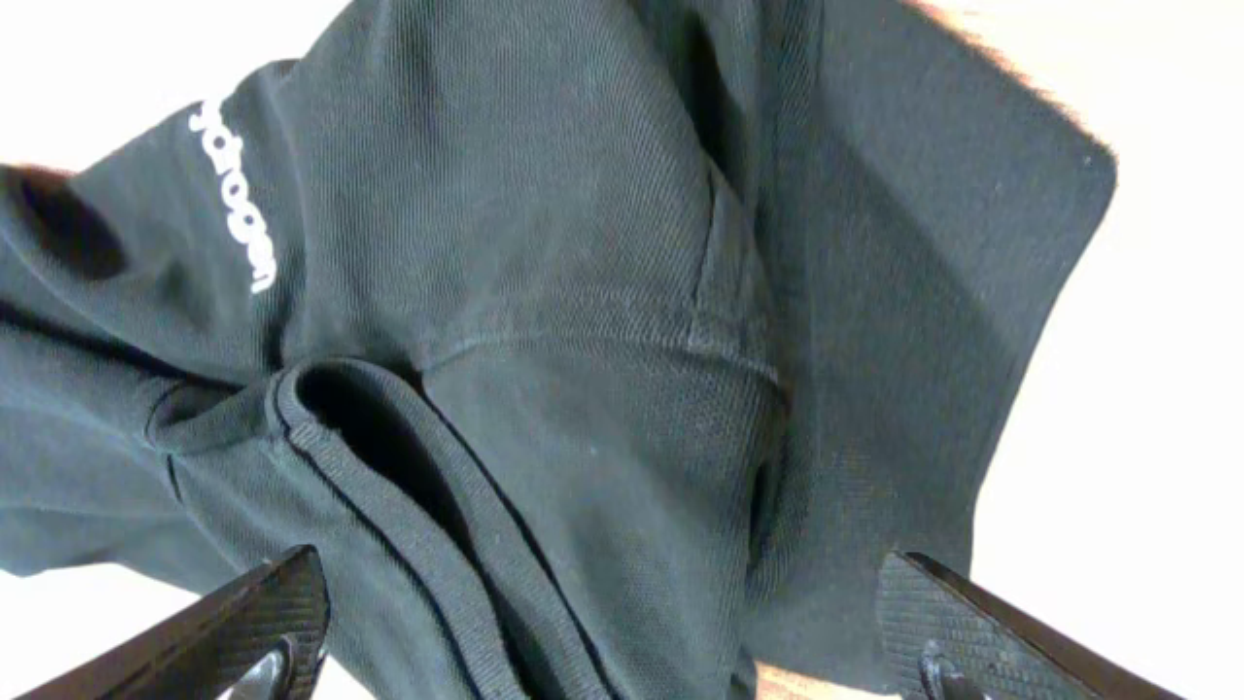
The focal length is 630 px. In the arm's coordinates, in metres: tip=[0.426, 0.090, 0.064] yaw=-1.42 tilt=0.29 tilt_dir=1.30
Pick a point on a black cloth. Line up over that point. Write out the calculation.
Black cloth: at (597, 370)
Going straight down, the gripper lands at: (669, 454)
Gap right in the image: about -0.016 m
Gap up in the image: about 0.016 m
Image right, in the arm's axes = (cos(yaw), sin(yaw)) = (cos(-1.42), sin(-1.42)) = (0.150, -0.989)
Image up, in the arm's axes = (-sin(yaw), cos(yaw)) = (0.989, 0.150)
Move = gap right * image right + gap up * image up = -0.016 * (0.150, -0.989) + 0.016 * (0.989, 0.150) = (0.013, 0.018) m
Goal = tip + move = (0.426, 0.090) + (0.013, 0.018) = (0.439, 0.108) m
Length of the move = sqrt(0.013^2 + 0.018^2) = 0.022 m
Lined up to begin with (within 0.02 m)? 0.022 >= 0.02, so no
